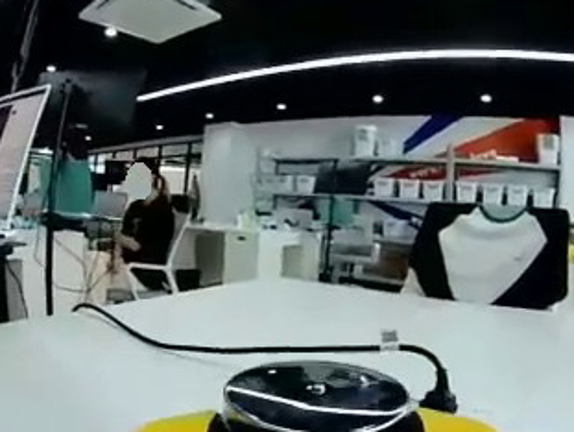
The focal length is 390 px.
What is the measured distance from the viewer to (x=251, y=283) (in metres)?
0.940

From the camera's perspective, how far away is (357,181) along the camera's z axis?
3.747 m

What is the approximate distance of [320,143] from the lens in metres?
5.417

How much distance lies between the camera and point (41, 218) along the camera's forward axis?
1.613 m

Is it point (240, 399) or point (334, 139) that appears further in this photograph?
point (334, 139)

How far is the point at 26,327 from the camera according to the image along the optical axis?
428mm

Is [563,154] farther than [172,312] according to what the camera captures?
Yes

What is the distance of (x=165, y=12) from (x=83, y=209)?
197.0 cm

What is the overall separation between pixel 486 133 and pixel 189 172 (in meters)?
4.184

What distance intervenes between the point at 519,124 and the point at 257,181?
3.707 m

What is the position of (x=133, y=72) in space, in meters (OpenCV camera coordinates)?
(-0.774, -0.722, 1.760)

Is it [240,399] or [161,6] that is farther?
[161,6]

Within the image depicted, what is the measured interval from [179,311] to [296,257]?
10.643 ft

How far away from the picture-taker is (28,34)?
0.586 meters

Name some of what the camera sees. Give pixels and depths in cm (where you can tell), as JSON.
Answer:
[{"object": "white table", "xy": [61, 405], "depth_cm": 26.5}, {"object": "black cable", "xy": [263, 348]}]

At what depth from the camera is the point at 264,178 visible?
5562mm

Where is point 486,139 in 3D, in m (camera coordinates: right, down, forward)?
(2.554, -1.029, 4.511)

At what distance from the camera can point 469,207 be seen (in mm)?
1028
